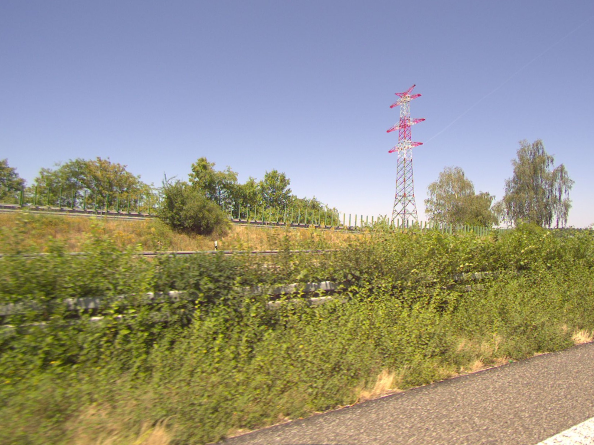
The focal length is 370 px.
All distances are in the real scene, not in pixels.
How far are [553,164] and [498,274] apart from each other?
5215 centimetres

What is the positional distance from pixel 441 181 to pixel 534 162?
481 inches

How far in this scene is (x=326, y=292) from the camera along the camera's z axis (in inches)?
182

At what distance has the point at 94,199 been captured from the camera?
3224cm

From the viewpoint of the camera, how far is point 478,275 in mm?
5311

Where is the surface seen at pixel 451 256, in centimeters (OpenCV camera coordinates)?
(241, 51, 555)

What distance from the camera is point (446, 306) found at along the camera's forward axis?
17.0ft

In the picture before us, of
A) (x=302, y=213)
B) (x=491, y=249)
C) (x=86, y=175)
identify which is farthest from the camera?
(x=302, y=213)

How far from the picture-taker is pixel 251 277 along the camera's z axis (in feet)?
14.0

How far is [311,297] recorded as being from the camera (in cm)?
451

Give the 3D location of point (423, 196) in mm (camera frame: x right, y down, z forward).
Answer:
(19271, -3797, 54578)

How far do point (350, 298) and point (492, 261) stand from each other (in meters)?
3.04

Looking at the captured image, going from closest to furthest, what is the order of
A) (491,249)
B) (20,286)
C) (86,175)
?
(20,286)
(491,249)
(86,175)

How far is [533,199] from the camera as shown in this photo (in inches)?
1943

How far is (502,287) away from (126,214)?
105 feet

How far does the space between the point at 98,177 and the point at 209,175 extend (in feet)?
30.3

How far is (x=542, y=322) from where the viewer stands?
15.2ft

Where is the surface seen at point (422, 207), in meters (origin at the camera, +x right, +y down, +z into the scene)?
(18.93, -2.17, 53.95)

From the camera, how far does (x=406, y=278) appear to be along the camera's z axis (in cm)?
478

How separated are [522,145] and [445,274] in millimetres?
54212

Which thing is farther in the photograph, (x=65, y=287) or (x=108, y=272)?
(x=108, y=272)

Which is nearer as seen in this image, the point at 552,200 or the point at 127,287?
the point at 127,287

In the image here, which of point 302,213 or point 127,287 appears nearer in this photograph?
point 127,287
